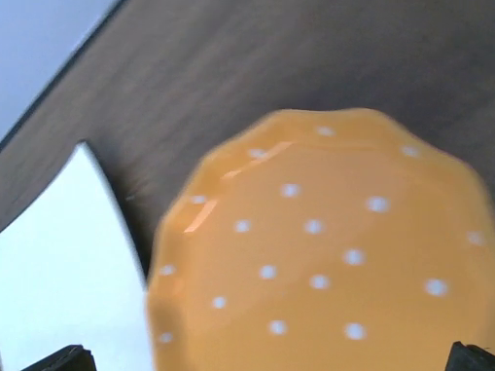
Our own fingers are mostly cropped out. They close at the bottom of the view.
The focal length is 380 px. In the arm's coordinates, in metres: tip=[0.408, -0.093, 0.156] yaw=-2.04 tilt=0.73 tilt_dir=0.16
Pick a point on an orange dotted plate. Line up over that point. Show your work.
Orange dotted plate: at (330, 249)
Where the gripper would land: (365, 328)
Error right in the picture ~ -0.017 m
Error up in the picture ~ 0.037 m
Picture right, in the arm's axes = (cos(yaw), sin(yaw)) = (cos(-2.04), sin(-2.04)) = (-0.452, -0.892)
Picture up, in the arm's axes = (-sin(yaw), cos(yaw)) = (0.892, -0.452)
Move = error right * picture right + error up * picture up = -0.017 * (-0.452, -0.892) + 0.037 * (0.892, -0.452) = (0.041, -0.002) m
Target = tip + move = (0.408, -0.093) + (0.041, -0.002) = (0.449, -0.095) m
Distance to move = sqrt(0.041**2 + (-0.002)**2) = 0.041 m
Already lined up (within 0.02 m)? 0.041 >= 0.02, so no
